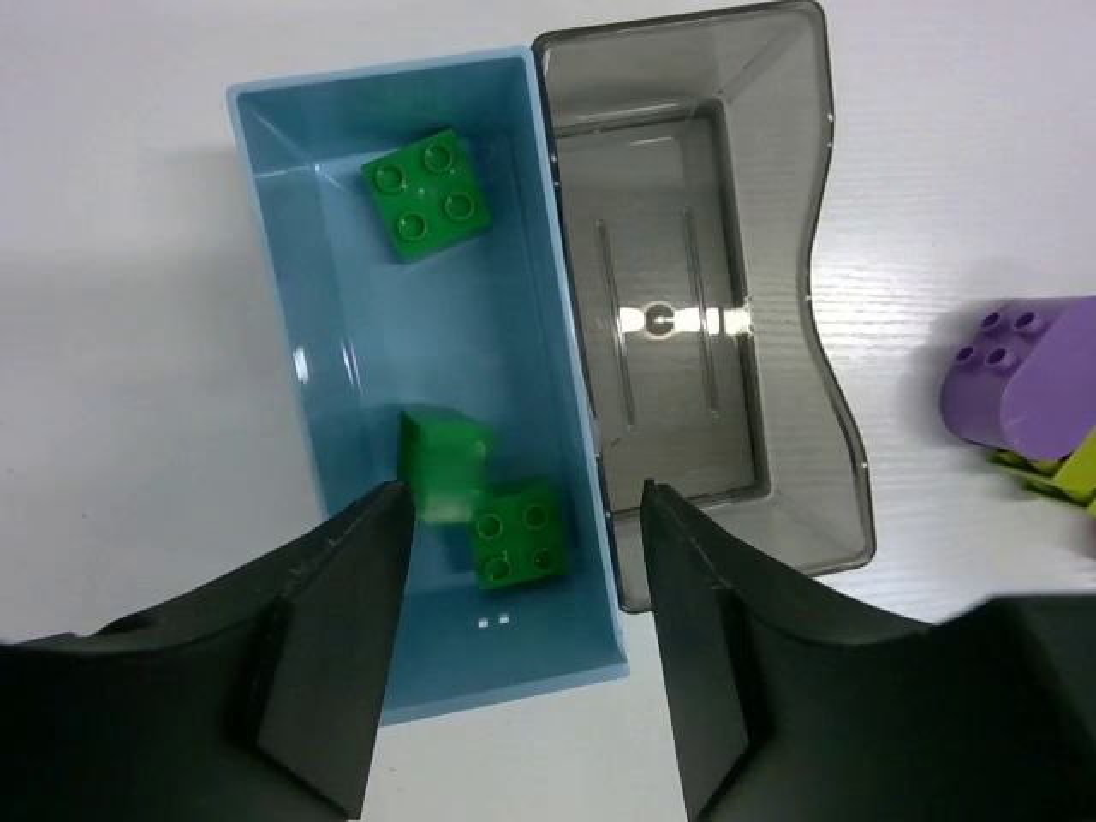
(1) Do you know how wide the green lego at [432, 204] is?
(A) 1.2 inches (B) 0.4 inches (C) 0.7 inches (D) 2.3 inches
Solution: (A)
(2) What is the depth value of the green brick at [442, 444]?
(A) 24.9 inches (B) 14.0 inches (C) 7.9 inches
Solution: (C)
(3) need distance the green lego at [432, 204] to the purple brick at [1018, 393]
(A) 4.1 inches (B) 16.7 inches (C) 8.2 inches
Solution: (C)
